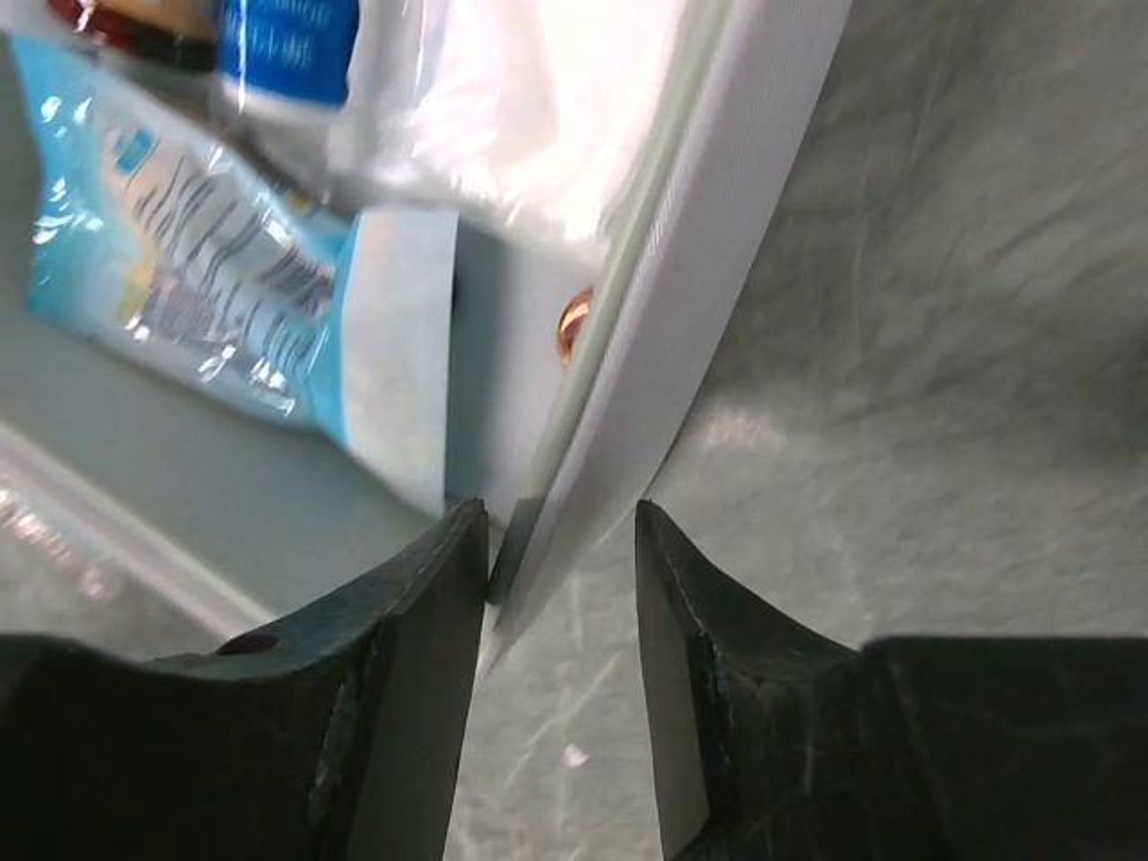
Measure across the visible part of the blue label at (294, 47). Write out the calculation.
True size: about 3.1 cm
Edges: (222, 38), (350, 54)
Size in the image = sqrt((350 - 222)^2 + (54 - 38)^2) = 129 px
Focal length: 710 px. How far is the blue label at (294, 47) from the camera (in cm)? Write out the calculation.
Depth = focal length * true size / size in the image = 710 * 3.1 / 129 = 17.1 cm
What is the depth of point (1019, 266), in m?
0.15
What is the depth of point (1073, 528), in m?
0.17
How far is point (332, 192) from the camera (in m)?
0.20
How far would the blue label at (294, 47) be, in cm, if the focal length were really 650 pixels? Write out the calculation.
Depth = focal length * true size / size in the image = 650 * 3.1 / 129 = 15.6 cm
